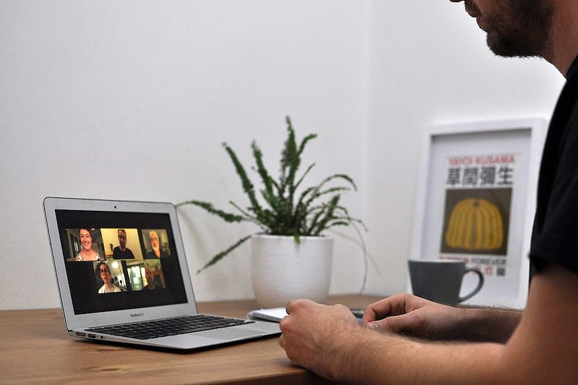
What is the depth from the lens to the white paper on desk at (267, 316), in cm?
120.4
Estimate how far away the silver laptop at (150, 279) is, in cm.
109.4
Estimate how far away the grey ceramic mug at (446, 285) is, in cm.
135.7
